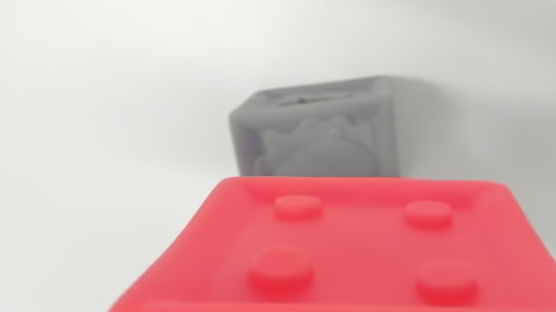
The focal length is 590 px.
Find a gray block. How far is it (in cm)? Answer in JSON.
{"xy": [330, 127], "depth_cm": 19.9}
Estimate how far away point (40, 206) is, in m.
0.262
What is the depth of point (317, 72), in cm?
24.4
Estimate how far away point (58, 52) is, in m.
0.243
